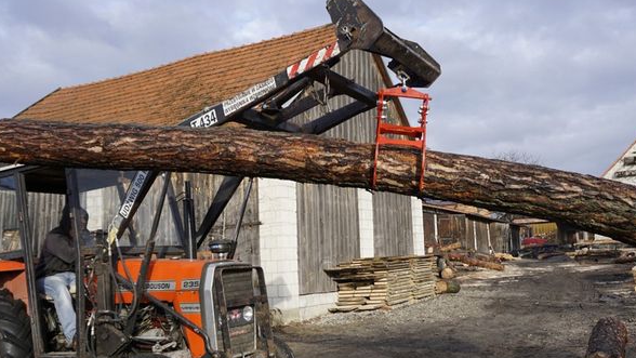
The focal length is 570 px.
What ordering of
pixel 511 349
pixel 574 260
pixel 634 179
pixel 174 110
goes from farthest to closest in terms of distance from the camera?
pixel 634 179
pixel 574 260
pixel 174 110
pixel 511 349

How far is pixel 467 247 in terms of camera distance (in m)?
29.3

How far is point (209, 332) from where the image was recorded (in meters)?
4.86

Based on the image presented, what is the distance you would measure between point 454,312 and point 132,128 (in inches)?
389

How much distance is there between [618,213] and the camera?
3.48m

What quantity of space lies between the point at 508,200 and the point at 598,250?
2905 centimetres

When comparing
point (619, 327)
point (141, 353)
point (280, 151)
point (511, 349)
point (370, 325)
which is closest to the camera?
point (280, 151)

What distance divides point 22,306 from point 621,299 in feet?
42.4

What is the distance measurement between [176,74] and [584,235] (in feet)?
114

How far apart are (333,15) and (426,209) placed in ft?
74.5

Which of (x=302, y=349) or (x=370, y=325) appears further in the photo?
(x=370, y=325)

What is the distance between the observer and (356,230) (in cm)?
1459

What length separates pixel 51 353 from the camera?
5355mm

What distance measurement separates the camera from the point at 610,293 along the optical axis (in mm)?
14640

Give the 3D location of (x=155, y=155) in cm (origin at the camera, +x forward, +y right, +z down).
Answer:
(436, -118, -17)

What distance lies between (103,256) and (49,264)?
0.71m

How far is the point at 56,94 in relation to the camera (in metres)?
19.0

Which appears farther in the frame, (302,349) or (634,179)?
(634,179)

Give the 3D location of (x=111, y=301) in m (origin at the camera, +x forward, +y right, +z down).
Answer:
(5.19, -1.79, 1.07)

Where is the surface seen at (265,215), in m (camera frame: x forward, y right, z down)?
(11.96, -1.06, 0.76)

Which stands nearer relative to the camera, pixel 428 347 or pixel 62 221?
pixel 62 221

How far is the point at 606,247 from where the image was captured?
97.8ft

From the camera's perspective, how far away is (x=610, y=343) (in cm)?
581
